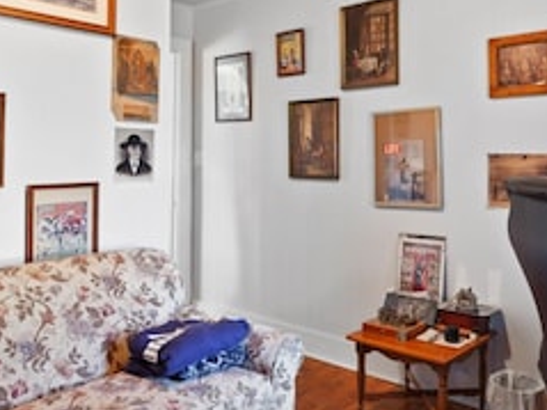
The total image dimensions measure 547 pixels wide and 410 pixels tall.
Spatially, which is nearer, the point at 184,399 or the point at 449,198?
the point at 184,399

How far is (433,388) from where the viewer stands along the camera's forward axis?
9.79 feet

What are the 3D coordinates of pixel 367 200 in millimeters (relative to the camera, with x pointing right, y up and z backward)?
(602, 42, -3262)

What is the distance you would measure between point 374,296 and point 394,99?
3.88 ft

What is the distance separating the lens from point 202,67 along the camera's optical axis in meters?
4.21

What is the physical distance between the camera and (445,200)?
288cm

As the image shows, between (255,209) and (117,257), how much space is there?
5.19 ft

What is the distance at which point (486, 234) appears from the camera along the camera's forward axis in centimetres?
274

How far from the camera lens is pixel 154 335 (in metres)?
2.14

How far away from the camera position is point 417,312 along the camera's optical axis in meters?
2.80

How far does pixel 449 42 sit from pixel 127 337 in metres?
2.13

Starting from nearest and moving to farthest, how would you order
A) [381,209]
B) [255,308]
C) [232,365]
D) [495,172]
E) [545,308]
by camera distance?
[545,308]
[232,365]
[495,172]
[381,209]
[255,308]

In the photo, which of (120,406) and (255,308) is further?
(255,308)

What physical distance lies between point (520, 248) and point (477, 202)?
43.2 inches

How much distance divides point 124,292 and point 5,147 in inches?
29.6

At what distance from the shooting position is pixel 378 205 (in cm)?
319

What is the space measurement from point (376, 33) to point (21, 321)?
7.53 feet

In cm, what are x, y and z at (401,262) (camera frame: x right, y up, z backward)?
(76, -31, -306)

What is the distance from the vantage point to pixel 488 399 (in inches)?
101

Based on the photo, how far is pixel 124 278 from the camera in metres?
2.37

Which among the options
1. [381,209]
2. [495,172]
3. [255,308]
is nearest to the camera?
[495,172]

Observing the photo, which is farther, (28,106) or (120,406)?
(28,106)

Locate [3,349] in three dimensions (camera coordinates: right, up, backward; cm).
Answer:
(-86, -46, -199)
